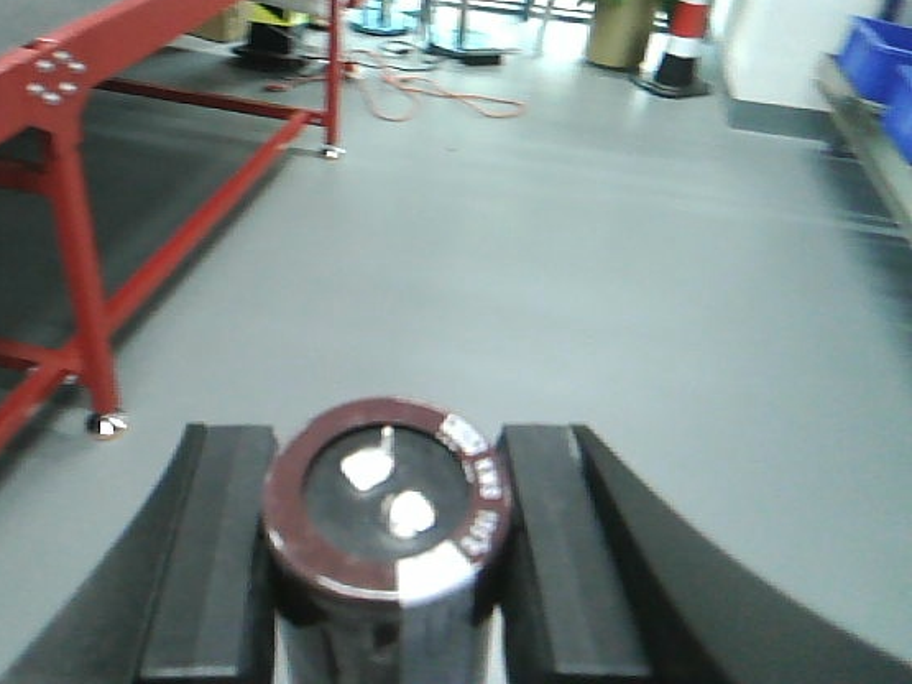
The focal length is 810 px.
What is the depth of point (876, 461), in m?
1.600
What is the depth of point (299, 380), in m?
1.745
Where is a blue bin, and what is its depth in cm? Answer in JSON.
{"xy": [876, 50], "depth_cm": 222.0}
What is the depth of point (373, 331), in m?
1.888
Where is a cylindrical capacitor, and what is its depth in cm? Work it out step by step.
Location: (388, 499)
Edges: (268, 540), (505, 540)
Size in pixels = 505 − 268 = 237 px
True size ≈ 2.8 cm
Depth = focal length × true size / size in pixels = 810 × 2.8 / 237 = 9.6 cm
